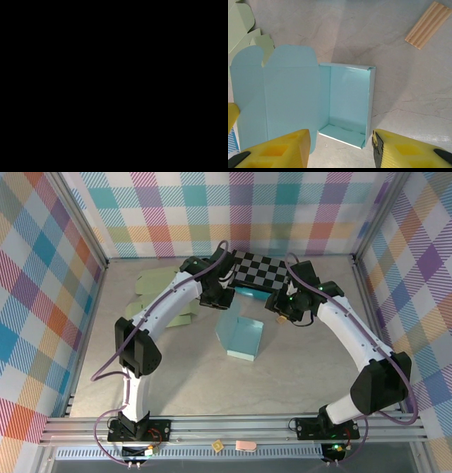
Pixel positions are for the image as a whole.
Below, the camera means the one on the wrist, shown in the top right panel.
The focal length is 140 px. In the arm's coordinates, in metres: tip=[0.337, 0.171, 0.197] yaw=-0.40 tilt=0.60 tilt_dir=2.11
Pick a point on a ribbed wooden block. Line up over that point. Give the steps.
Ribbed wooden block: pixel (427, 29)
Spot straight below the gripper: (388, 92)
Error right in the image ≈ 0.056 m
Error up in the image ≈ 0.100 m
Image right, in the arm's axes = (cos(yaw), sin(yaw)) = (cos(-0.40), sin(-0.40)) = (0.921, -0.389)
Image up, in the arm's axes = (-sin(yaw), cos(yaw)) = (0.389, 0.921)
Move = error right × image right + error up × image up = 0.056 × (0.921, -0.389) + 0.100 × (0.389, 0.921) = (0.090, 0.070) m
Target = tip + move = (0.337, 0.171) + (0.090, 0.070) = (0.427, 0.241) m
Distance to move = √(0.090² + 0.070²) = 0.114 m
Lined up already (within 0.02 m)? 0.114 ≥ 0.02, so no
